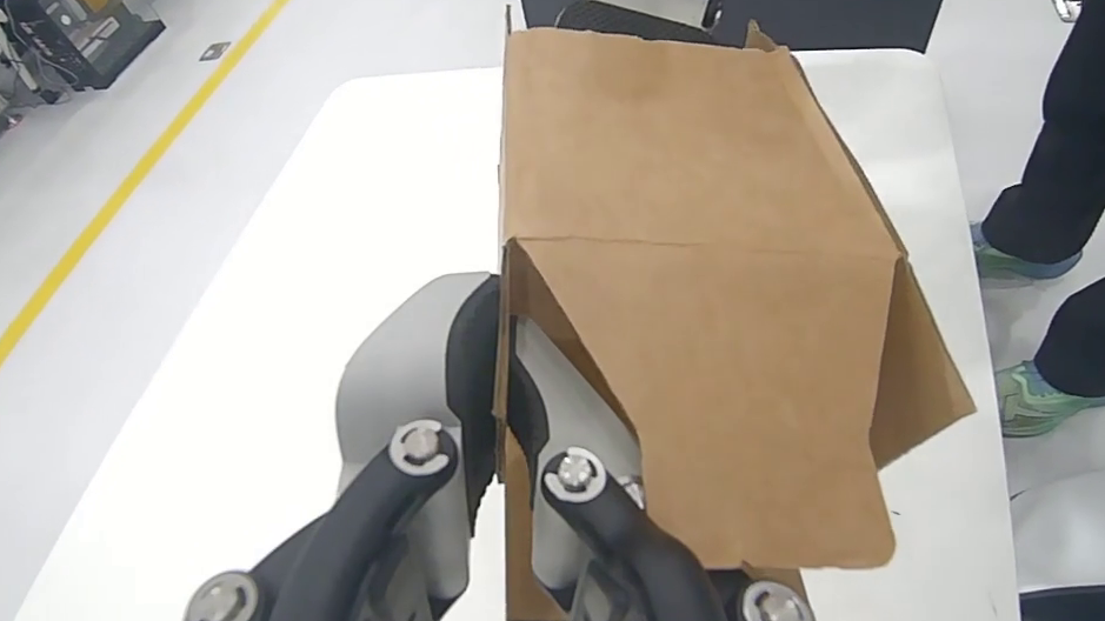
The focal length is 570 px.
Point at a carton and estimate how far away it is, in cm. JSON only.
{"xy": [693, 268], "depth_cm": 11.3}
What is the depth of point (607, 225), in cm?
11.7
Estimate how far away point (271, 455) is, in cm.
40.9
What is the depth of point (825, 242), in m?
0.12
